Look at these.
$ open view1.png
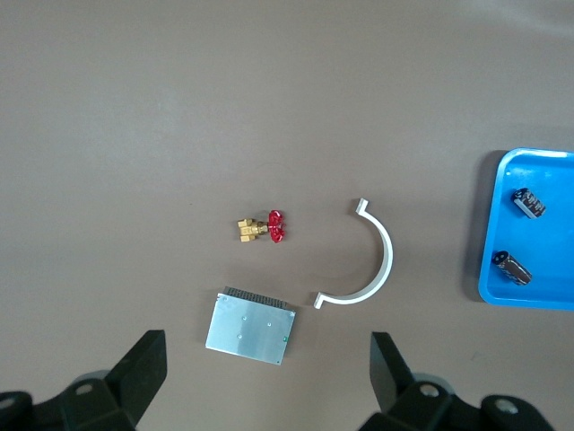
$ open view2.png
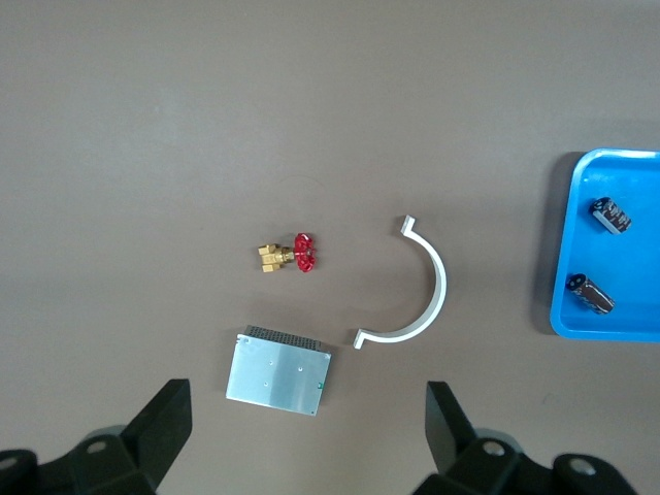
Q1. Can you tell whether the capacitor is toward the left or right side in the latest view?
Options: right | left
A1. right

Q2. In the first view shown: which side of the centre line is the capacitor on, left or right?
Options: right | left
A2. right

